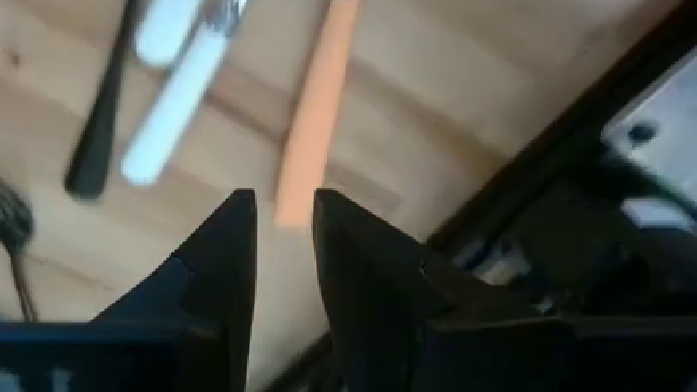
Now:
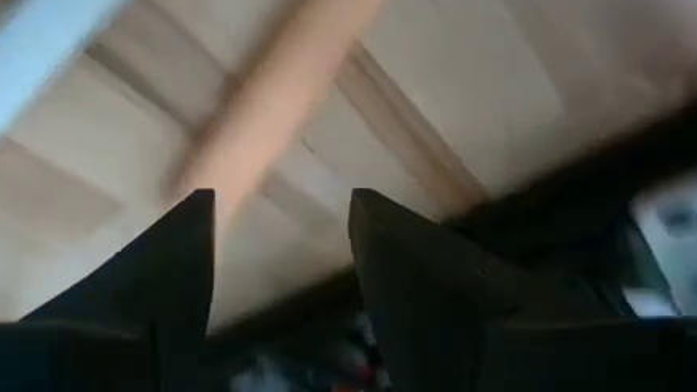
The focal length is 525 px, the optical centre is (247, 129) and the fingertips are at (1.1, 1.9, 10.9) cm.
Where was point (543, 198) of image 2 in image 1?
[547, 147]
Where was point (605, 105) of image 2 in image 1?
[560, 66]
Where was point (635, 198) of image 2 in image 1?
[605, 127]
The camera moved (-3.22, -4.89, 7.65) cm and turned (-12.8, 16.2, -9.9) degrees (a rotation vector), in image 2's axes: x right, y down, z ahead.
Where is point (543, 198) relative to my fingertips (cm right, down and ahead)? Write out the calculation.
In image 1: (547, 147)
Lens distortion: small
Without the rotation = (547, 147) rotated by (12.8, -16.2, 9.9) degrees = (378, 67)
Shift in x = 378 - 543 = -165 px
Pixels from centre = 378 - 247 = 131 px
Depth = (focal length * move right - pixels from centre * move ahead) / shift = (525 * (-3.22) - 131 * 7.65) / (-165) = (-1690.5 - 1002.15) / (-165) = -2692.65 / (-165) = 16.3 cm
Right of the camera = (x - centre x) * depth / focal length = (543 - 247) * 16.3 / 525 = 9.2 cm
Down from the camera = (y - centre y) * depth / focal length = (198 - 129) * 16.3 / 525 = 2.1 cm
Offset = (right, down, depth) - fingertips = (9.2, 2.1, 16.3) - (1.1, 1.9, 10.9) = (8.1, 0.2, 5.4) cm
Between the fingers? no
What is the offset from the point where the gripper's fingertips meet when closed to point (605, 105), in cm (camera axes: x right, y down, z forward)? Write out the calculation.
In image 1: (560, 66)
Lens distortion: small
Without the rotation = (560, 66) rotated by (12.8, -16.2, 9.9) degrees = (407, -4)
Shift in x = 407 - 605 = -198 px
Pixels from centre = 407 - 247 = 160 px
Depth = (focal length * move right - pixels from centre * move ahead) / shift = (525 * (-3.22) - 160 * 7.65) / (-198) = (-1690.5 - 1224) / (-198) = -2914.5 / (-198) = 14.7 cm
Right of the camera: about 10.2 cm
Down from the camera: about -0.7 cm
Offset = (right, down, depth) - fingertips = (10.2, -0.7, 14.7) - (1.1, 1.9, 10.9) = (9.1, -2.6, 3.8) cm
Between the fingers? no
